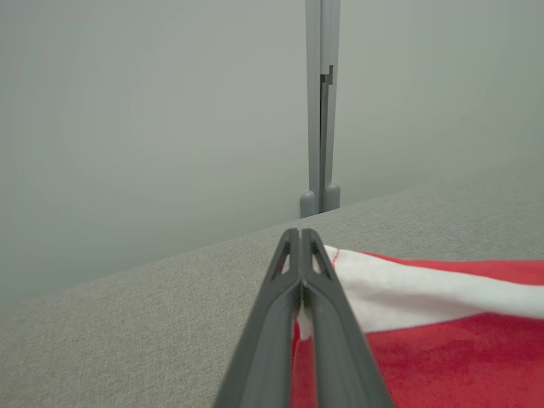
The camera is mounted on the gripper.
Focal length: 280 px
what is distance of the spot at pixel (386, 249) to the camera
Report lengths in centimetres.

It's roughly 27.4 cm from the lens.

distance from the spot at pixel (386, 249) to the spot at pixel (119, 317), in centimetres?

Approximately 25.2 cm.

Along the viewing direction, how far away is the spot at pixel (71, 359), in centimetres?

It's about 22.7 cm away.

Tell me the distance between the camera and the spot at pixel (119, 317). Report lengths in centimetres.

I'd estimate 25.6 cm.

What depth would a depth sensor at the camera report for the spot at pixel (542, 209), in centimetres?

30.5 cm from the camera.

